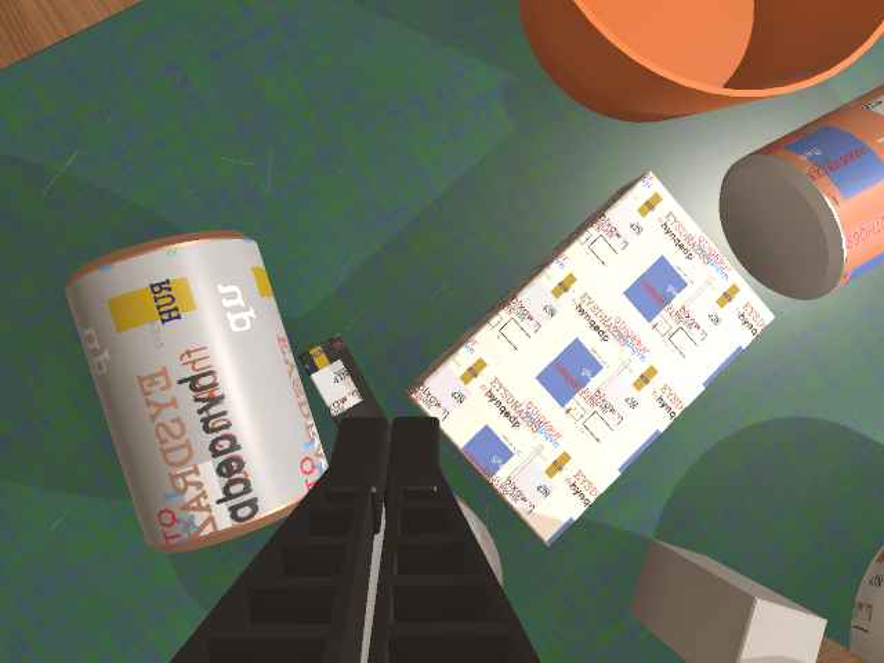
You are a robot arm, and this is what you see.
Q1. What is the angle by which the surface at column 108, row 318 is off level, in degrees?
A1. 29 degrees

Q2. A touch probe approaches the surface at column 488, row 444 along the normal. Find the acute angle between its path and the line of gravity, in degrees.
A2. 0 degrees

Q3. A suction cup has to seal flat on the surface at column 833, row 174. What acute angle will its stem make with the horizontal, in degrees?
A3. 68 degrees

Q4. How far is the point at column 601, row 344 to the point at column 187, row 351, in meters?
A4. 0.174 metres

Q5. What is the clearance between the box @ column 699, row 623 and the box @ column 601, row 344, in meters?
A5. 0.048 metres

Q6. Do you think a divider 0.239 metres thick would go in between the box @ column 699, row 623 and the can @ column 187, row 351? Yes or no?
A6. no

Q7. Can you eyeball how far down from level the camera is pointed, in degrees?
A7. 81 degrees

